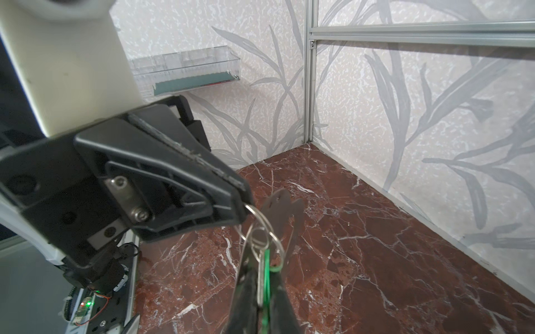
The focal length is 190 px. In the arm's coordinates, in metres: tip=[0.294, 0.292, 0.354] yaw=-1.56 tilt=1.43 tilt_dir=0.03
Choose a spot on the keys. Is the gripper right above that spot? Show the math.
Keys: at (266, 273)
Where the gripper would land: (258, 275)
Gap right in the image ≈ 0.005 m
Gap up in the image ≈ -0.005 m
Image right, in the arm's axes = (cos(yaw), sin(yaw)) = (cos(-1.56), sin(-1.56)) = (0.011, -1.000)
Image up, in the arm's axes = (-sin(yaw), cos(yaw)) = (1.000, 0.011)
Move = gap right × image right + gap up × image up = 0.005 × (0.011, -1.000) + (-0.005) × (1.000, 0.011) = (-0.005, -0.005) m
New position = tip + move = (0.294, 0.292) + (-0.005, -0.005) = (0.289, 0.287) m
Distance to move = √((-0.005)² + (-0.005)²) = 0.007 m
Lined up (within 0.02 m)? 0.007 < 0.02, so yes
